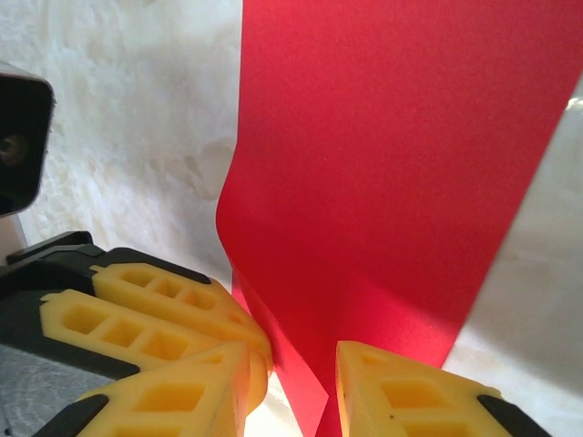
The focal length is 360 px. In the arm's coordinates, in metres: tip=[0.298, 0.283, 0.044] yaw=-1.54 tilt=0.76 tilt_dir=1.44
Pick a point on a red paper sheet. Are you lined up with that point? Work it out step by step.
Red paper sheet: pixel (397, 120)
Going straight down, the gripper lands at: (362, 307)
Error right in the picture ≈ 0.008 m
Error up in the picture ≈ 0.059 m
Picture right, in the arm's axes = (cos(yaw), sin(yaw)) = (cos(-1.54), sin(-1.54)) = (0.031, -1.000)
Picture up, in the arm's axes = (-sin(yaw), cos(yaw)) = (1.000, 0.031)
Move = error right × picture right + error up × picture up = 0.008 × (0.031, -1.000) + 0.059 × (1.000, 0.031) = (0.059, -0.006) m
Target = tip + move = (0.298, 0.283) + (0.059, -0.006) = (0.357, 0.277) m
Length of the move = √(0.059² + (-0.006)²) = 0.059 m
Lined up (within 0.02 m)? 0.059 ≥ 0.02, so no
